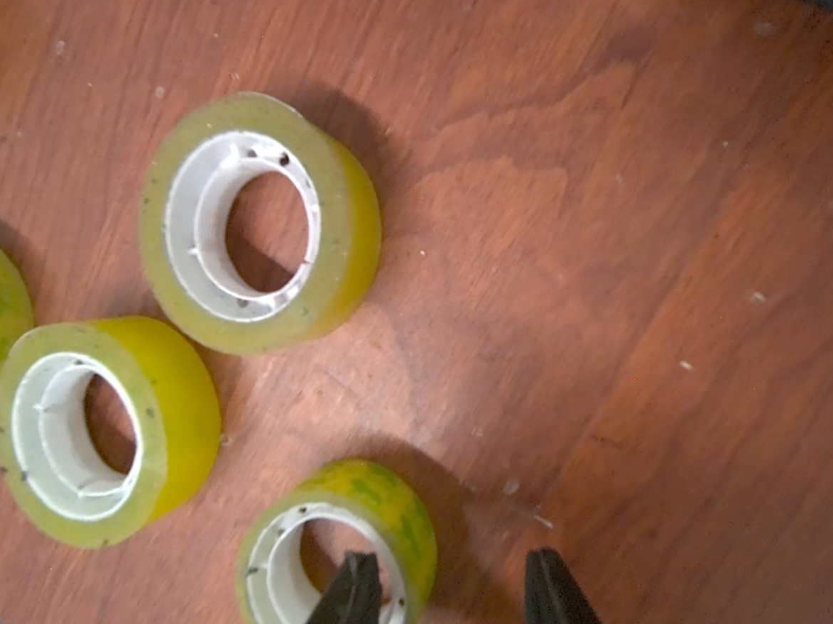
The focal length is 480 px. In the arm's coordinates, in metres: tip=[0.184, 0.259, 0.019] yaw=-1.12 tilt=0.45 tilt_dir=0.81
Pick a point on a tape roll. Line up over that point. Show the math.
Tape roll: pixel (243, 138)
Spot straight below the gripper: (474, 552)
Gap right in the picture ≈ -0.045 m
Gap up in the picture ≈ 0.083 m
Picture right, in the arm's axes = (cos(yaw), sin(yaw)) = (cos(-1.12), sin(-1.12)) = (0.436, -0.900)
Picture up, in the arm's axes = (-sin(yaw), cos(yaw)) = (0.900, 0.436)
Move = gap right × picture right + gap up × picture up = -0.045 × (0.436, -0.900) + 0.083 × (0.900, 0.436) = (0.055, 0.077) m
Goal = tip + move = (0.184, 0.259) + (0.055, 0.077) = (0.239, 0.336) m
Length of the move = √(0.055² + 0.077²) = 0.095 m
Lined up to begin with (within 0.02 m)? 0.095 ≥ 0.02, so no
